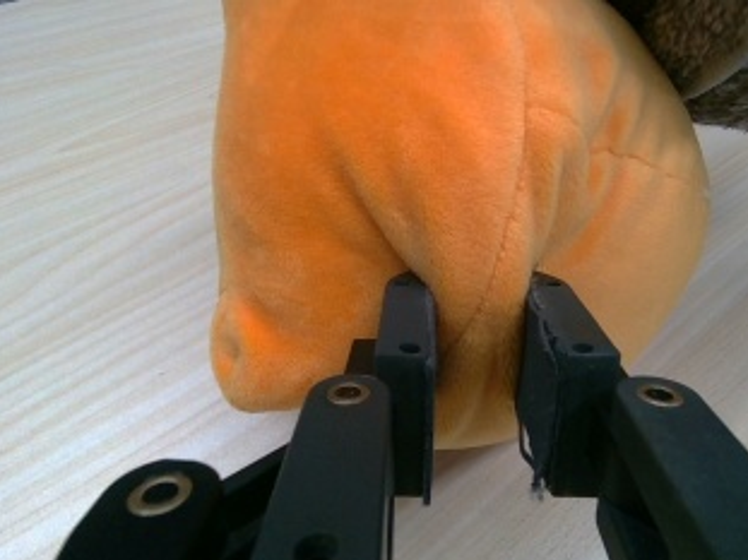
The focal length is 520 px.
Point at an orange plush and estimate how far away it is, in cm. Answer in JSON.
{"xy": [458, 143], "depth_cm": 8.6}
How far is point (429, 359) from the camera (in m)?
0.076
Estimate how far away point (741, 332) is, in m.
0.195
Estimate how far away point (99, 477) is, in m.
0.150
